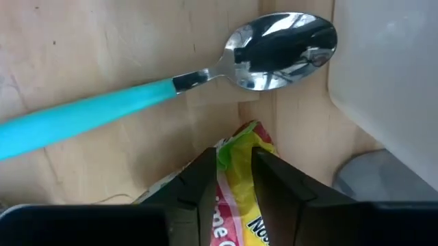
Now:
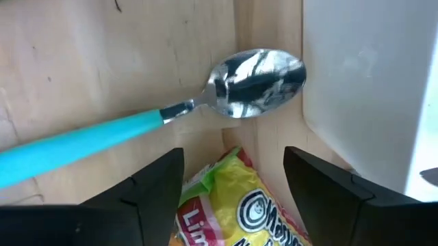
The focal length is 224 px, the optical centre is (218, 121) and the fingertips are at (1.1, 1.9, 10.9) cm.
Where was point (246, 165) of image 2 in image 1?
[264, 141]
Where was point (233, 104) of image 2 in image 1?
[254, 75]
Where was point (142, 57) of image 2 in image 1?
[153, 21]
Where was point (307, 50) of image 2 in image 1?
[339, 15]
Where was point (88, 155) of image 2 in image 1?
[97, 126]
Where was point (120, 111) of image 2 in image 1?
[130, 80]
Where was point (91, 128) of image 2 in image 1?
[100, 98]
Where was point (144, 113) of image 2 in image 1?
[156, 83]
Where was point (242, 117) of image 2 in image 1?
[262, 88]
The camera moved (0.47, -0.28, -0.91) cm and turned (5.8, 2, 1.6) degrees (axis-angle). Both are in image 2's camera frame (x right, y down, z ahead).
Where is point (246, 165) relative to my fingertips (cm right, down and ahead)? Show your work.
Match in image 1: (264, 141)
Lens distortion: small
Corrected for the turn = (264, 141) rotated by (-5.8, -2, -1.6) degrees = (257, 163)
Disparity in x = 257 - 246 = 11 px
Pixels from centre = 257 - 218 = 39 px
Depth = (focal length * move right - pixels from centre * move ahead) / disparity = (224 * 0.47 - 39 * (-0.91)) / 11 = (105.28 - (-35.49)) / 11 = 140.77 / 11 = 12.8 cm
Right of the camera = (x - centre x) * depth / focal length = (246 - 218) * 12.8 / 224 = 1.6 cm
Down from the camera = (y - centre y) * depth / focal length = (165 - 121) * 12.8 / 224 = 2.5 cm
From the fingertips = (right, down, depth) - fingertips = (1.6, 2.5, 12.8) - (1.1, 1.9, 10.9) = (0.5, 0.6, 1.9) cm
Between the fingers? maybe
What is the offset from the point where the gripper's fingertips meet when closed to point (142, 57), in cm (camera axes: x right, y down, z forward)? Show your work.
Match in image 1: (153, 21)
Lens distortion: small
Corrected for the turn = (153, 21) rotated by (-5.8, -2, -1.6) degrees = (145, 48)
Disparity in y = 48 - 57 = -9 px, too small to triangulate
Depth ≈ 12.4 cm
Right of the camera = (x - centre x) * depth / focal length = (142 - 218) * 12.4 / 224 = -4.2 cm
Down from the camera = (y - centre y) * depth / focal length = (57 - 121) * 12.4 / 224 = -3.5 cm
From the fingertips = (right, down, depth) - fingertips = (-4.2, -3.5, 12.4) - (1.1, 1.9, 10.9) = (-5.3, -5.4, 1.5) cm
Between the fingers? no
